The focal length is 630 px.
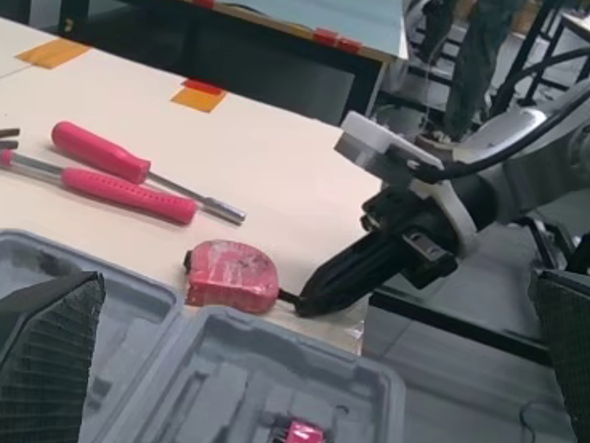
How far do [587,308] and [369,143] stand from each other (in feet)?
0.97

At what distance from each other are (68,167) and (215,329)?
0.19 metres

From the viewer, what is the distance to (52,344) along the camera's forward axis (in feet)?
0.26

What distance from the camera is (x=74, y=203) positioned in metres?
0.44

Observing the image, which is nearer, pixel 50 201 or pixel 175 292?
pixel 175 292

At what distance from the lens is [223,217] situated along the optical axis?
0.48 meters

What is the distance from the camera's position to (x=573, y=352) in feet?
0.31

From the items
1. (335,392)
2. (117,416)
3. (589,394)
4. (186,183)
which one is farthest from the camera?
(186,183)

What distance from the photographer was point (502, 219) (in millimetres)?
406

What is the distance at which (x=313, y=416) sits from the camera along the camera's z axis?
296 millimetres

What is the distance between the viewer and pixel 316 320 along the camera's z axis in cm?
39.4

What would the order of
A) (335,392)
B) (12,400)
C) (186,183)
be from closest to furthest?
(12,400), (335,392), (186,183)

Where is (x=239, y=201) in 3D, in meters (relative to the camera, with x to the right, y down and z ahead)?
(-0.045, -0.016, 0.511)

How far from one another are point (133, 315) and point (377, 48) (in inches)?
38.31

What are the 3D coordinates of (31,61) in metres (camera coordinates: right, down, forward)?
(-0.280, -0.170, 0.660)

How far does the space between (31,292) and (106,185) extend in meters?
0.38

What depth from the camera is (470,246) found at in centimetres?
38.5

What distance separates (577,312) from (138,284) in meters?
0.28

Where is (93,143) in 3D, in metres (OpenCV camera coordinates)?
(-0.157, -0.061, 0.487)

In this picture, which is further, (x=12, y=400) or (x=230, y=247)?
(x=230, y=247)

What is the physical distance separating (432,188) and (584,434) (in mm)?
301

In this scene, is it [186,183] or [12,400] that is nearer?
[12,400]

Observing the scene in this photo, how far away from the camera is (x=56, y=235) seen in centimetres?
39.8
